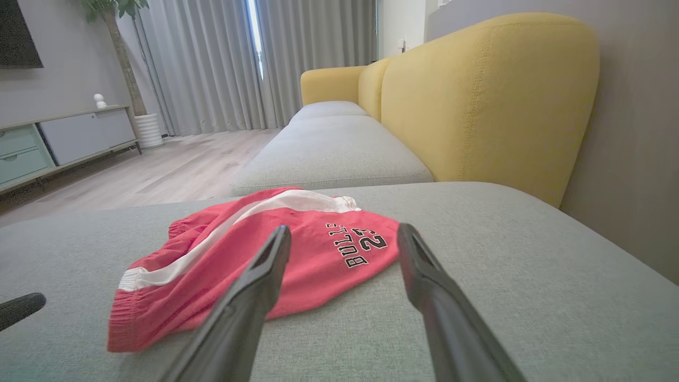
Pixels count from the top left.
Between the surface at (618, 113) and the surface at (73, 349), the one that lies farther from the camera is the surface at (618, 113).
The Euclidean distance from the surface at (608, 153) to the surface at (73, 349) measures 930 mm.
From the viewpoint of this photo, the surface at (608, 153) is 557 mm away.
